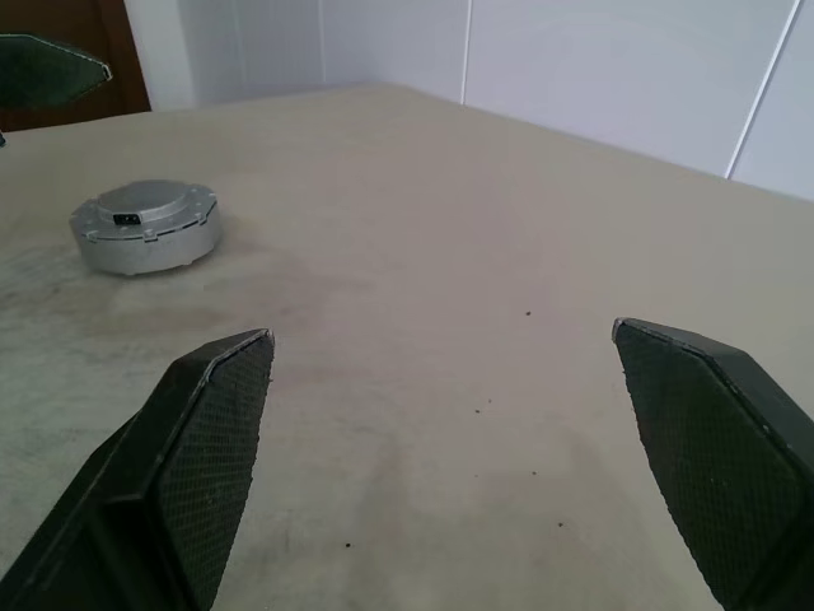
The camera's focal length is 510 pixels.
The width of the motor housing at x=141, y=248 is 88 mm.
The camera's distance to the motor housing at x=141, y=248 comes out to 313 mm.
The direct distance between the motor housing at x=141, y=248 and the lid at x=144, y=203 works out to 32 mm.
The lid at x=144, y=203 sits 322 mm from the camera.
